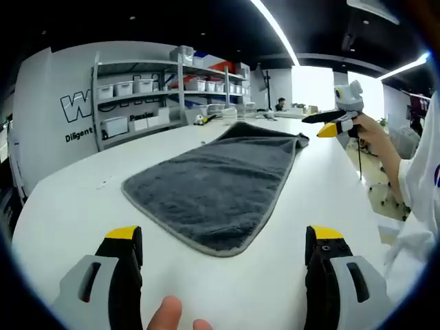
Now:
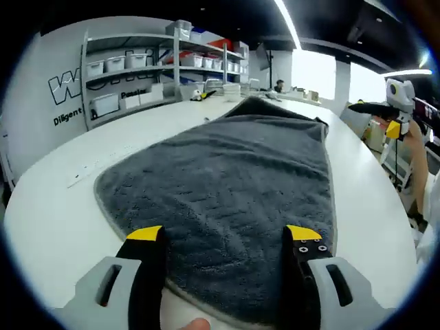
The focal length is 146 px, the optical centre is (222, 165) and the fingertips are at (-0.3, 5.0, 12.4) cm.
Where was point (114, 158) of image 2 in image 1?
[133, 170]
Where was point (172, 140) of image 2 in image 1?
[175, 159]
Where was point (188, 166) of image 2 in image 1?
[184, 175]
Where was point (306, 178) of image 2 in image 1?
[260, 179]
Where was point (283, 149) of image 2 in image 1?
[253, 161]
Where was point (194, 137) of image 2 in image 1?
[191, 157]
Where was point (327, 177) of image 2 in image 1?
[280, 178]
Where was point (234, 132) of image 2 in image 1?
[220, 151]
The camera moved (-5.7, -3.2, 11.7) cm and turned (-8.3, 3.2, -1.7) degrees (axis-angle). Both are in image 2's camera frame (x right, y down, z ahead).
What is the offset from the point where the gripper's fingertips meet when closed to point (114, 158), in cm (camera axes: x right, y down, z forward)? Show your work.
Match in image 1: (133, 170)
Lens distortion: too large to triangulate
Estimated depth ≈ 24.8 cm
Right of the camera ≈ -23.1 cm
Down from the camera ≈ -1.4 cm
From the fingertips = (right, down, depth) - fingertips = (-23.1, -1.4, 24.8) - (-0.3, 5.0, 12.4) = (-22.8, -6.4, 12.4) cm
Would the fingertips close on that exact spot? no
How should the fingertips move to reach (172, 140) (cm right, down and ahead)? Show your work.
Match in image 1: (175, 159)
Lens distortion: small
Without the rotation = (175, 159) rotated by (8.3, -3.2, 1.7) degrees = (165, 136)
Parallax in x = 165 - 172 = -7 px, too small to triangulate
Estimated depth ≈ 28.9 cm
Right of the camera ≈ -10.6 cm
Down from the camera ≈ -5.1 cm
From the fingertips = (right, down, depth) - fingertips = (-10.6, -5.1, 28.9) - (-0.3, 5.0, 12.4) = (-10.3, -10.1, 16.5) cm
Would the fingertips close on that exact spot? no
